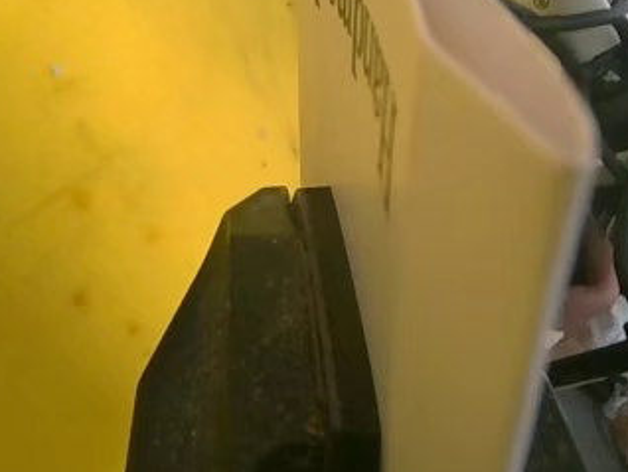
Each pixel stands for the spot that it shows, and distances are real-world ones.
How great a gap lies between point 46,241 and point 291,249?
0.08 meters

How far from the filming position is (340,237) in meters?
0.07

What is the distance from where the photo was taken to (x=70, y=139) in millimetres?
153

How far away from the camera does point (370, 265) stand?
0.06 meters

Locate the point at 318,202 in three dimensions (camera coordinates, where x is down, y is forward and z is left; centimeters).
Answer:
(-0.3, 7.8, 0.0)

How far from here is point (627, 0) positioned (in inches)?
11.47

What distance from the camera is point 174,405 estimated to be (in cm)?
6.2

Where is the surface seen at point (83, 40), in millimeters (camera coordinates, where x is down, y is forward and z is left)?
(-44, 170, 52)

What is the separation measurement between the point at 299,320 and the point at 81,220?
92 millimetres

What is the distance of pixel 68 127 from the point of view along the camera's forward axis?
0.15 m

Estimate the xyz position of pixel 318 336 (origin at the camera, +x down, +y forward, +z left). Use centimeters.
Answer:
(0.8, 6.5, 0.0)

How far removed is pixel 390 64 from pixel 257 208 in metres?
0.03

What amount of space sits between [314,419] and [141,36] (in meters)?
0.15

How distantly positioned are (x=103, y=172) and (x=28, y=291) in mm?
36

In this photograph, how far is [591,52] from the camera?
28.8cm

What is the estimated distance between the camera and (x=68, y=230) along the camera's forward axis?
14.3cm

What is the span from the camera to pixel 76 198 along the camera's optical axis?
14.8 cm

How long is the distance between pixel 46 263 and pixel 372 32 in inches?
3.58
